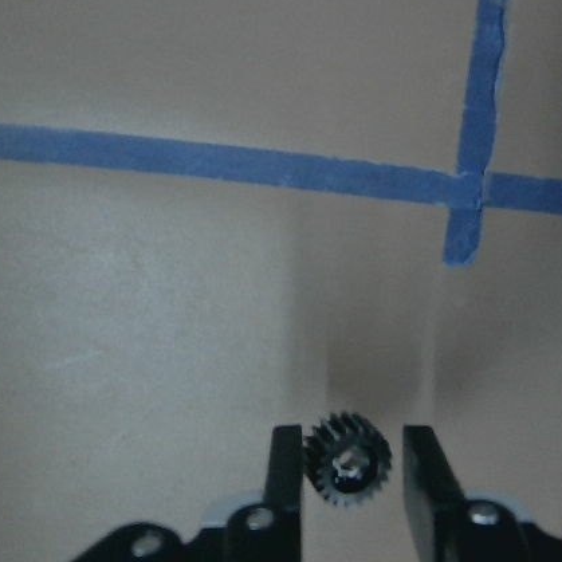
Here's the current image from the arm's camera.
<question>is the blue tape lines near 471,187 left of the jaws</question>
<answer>No</answer>
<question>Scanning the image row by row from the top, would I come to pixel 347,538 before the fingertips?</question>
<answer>No</answer>
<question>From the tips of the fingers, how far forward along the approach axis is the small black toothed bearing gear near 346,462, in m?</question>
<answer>0.007</answer>
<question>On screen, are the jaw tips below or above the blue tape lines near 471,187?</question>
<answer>Below</answer>
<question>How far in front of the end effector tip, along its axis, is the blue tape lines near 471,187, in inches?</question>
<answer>1.0</answer>
